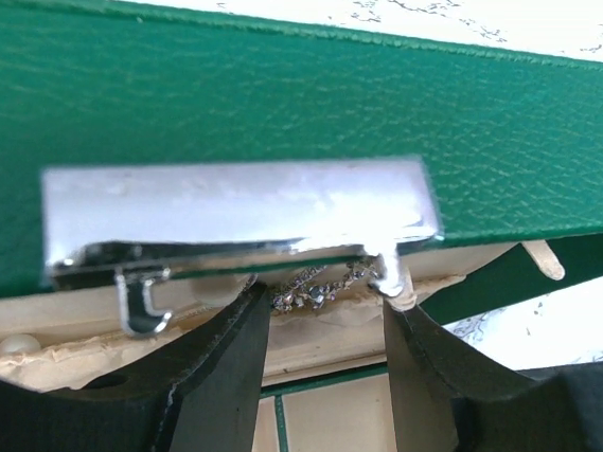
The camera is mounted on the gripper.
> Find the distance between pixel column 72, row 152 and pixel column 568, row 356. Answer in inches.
15.2
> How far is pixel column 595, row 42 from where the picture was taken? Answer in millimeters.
381
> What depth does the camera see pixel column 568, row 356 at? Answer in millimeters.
337
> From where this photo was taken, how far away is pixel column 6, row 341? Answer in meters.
0.138
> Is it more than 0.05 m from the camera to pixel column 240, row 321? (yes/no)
yes
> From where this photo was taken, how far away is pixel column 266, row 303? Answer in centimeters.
14.0
